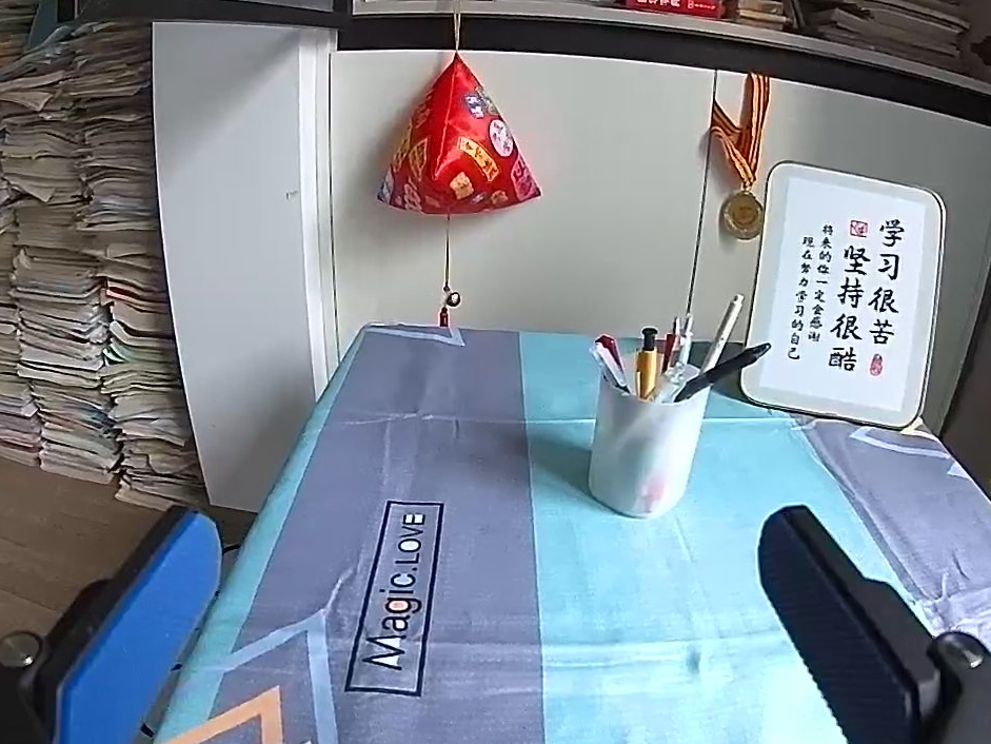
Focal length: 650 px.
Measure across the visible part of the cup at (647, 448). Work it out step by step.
True span ≈ 7.2 cm
Opposite edges: (592, 441), (694, 455)
Span in pixels = sqrt((694 - 592)^2 + (455 - 441)^2) = 103 px
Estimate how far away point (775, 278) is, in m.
0.587
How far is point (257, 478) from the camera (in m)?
1.025
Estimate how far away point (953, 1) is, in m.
0.836
